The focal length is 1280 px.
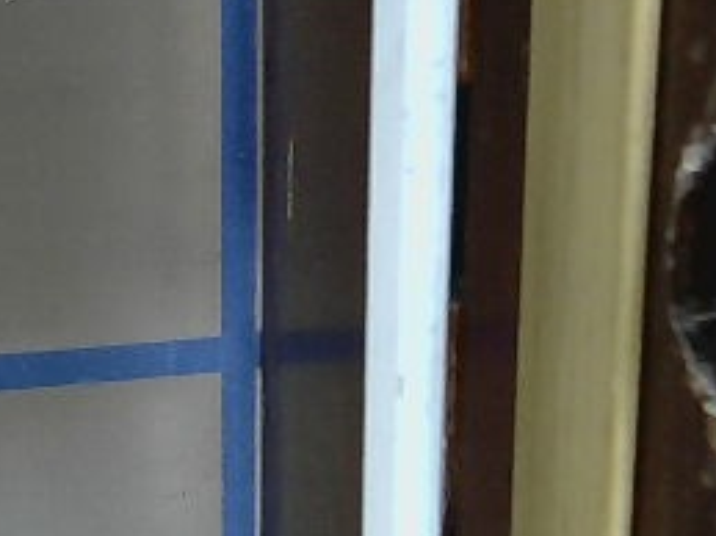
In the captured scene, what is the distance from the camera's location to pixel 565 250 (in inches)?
7.76

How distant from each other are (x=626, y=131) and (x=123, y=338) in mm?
187

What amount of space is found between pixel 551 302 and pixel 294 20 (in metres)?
0.14

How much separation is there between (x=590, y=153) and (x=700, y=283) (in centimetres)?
2.5

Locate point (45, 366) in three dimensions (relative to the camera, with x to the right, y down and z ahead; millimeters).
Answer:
(-81, 26, 328)

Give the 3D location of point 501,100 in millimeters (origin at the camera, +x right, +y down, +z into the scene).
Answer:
(23, -27, 208)

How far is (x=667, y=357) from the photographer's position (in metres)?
0.18

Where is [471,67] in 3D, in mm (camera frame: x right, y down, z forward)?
(18, -33, 211)

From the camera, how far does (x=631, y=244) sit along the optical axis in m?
0.18

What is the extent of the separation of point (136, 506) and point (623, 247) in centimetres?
20.0

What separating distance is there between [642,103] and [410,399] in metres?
0.05

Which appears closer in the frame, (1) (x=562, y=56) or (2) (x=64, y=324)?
(1) (x=562, y=56)

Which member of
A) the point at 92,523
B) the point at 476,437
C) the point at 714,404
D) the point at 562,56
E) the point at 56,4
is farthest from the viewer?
the point at 92,523

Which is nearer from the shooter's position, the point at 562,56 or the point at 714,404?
the point at 714,404

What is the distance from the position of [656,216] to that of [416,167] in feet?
0.11

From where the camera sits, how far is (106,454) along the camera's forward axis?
33.9 cm

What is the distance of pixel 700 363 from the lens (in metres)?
0.18

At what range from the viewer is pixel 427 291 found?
184mm

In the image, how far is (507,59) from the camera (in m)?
0.21

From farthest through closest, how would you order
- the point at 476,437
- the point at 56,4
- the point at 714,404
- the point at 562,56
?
the point at 56,4 > the point at 476,437 > the point at 562,56 > the point at 714,404

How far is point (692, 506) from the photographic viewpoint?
17.9 centimetres

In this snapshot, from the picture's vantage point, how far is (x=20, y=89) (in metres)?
0.31

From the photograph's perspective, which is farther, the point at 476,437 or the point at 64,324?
the point at 64,324
